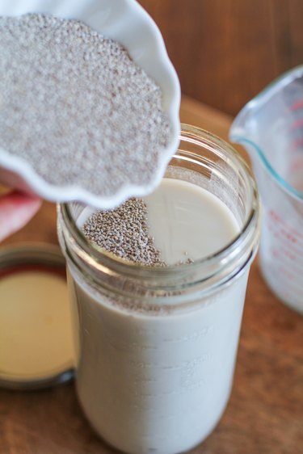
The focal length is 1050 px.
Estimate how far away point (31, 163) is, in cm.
40.7
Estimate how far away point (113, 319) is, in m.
0.454
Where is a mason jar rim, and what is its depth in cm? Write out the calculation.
Location: (191, 267)
Endpoints: (94, 266), (257, 193)
Apparent size = sqrt((257 - 94)**2 + (266 - 193)**2) = 179 px
True size ~ 7.5 cm
Distance from the camera = focal length * true size / apparent size = 1050 * 7.5 / 179 = 44.0 cm
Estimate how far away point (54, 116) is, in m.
0.423
